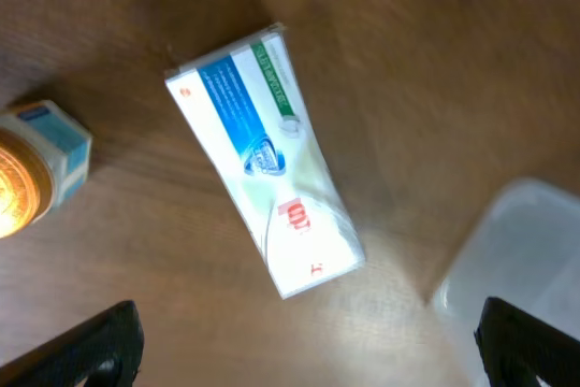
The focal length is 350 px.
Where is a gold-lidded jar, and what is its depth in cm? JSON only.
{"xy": [10, 177], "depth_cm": 12.1}
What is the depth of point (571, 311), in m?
0.28
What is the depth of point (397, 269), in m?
0.23
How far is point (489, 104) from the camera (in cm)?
19.4
